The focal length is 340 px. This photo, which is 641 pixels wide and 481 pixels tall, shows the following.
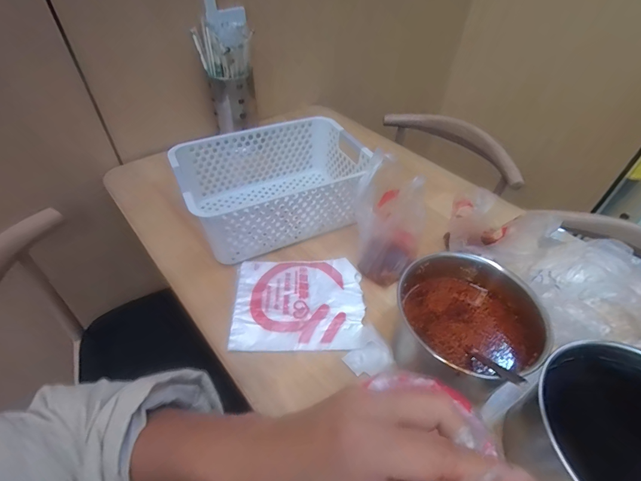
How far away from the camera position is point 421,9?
3.209 feet

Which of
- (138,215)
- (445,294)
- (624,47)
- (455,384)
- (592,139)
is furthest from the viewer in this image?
(592,139)

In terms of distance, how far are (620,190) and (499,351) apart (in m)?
1.419

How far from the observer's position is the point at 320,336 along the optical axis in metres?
0.446

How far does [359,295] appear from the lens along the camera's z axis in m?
0.492

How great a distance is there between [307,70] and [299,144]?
1.067 ft

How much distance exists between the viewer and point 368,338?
44.1cm

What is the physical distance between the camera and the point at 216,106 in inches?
27.49

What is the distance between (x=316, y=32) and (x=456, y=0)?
55.2cm

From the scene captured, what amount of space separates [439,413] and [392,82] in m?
1.115

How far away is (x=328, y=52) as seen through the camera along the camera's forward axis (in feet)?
2.815

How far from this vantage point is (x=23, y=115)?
281mm

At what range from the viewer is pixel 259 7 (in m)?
0.739

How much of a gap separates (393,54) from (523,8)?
48.9 centimetres

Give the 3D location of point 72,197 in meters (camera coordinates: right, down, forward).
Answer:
(-0.436, -0.075, 0.591)

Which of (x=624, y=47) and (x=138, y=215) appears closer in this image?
(x=138, y=215)

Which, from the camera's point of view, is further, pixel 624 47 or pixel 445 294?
pixel 624 47

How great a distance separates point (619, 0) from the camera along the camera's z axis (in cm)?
101.4

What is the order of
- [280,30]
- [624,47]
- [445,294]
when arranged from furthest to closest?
[624,47] → [280,30] → [445,294]

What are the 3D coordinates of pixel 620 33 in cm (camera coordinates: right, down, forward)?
(93.6, -64.7, 104.8)

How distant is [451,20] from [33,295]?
1370 millimetres

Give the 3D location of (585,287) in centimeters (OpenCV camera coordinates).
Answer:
(39.9, 7.1, 50.5)

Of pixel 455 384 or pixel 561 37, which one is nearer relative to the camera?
pixel 455 384
